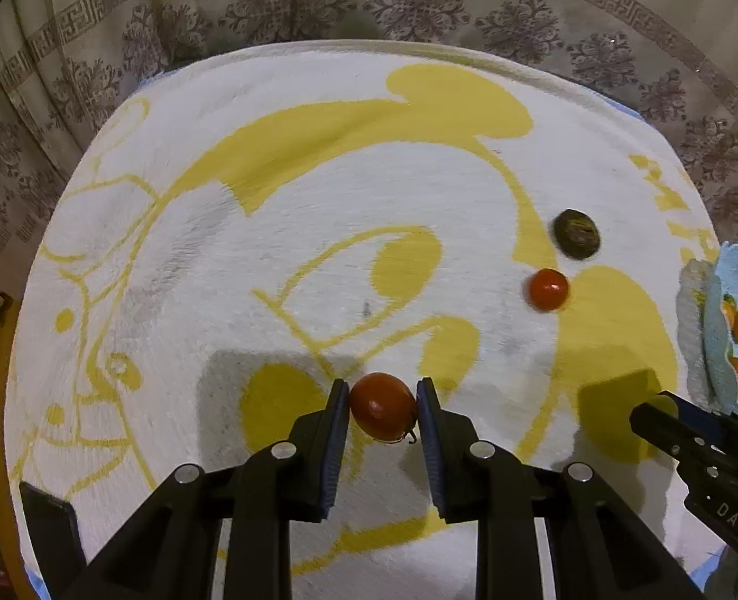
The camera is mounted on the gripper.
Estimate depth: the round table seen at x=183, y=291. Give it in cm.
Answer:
Roughly 18.4 cm.
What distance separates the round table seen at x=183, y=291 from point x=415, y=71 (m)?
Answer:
Roughly 0.311 m.
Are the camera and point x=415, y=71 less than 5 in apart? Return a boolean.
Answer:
False
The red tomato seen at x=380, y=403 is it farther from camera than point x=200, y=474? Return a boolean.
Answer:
True
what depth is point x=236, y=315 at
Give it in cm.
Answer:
Roughly 18.1 cm.
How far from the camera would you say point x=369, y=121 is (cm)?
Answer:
Roughly 24.3 cm.
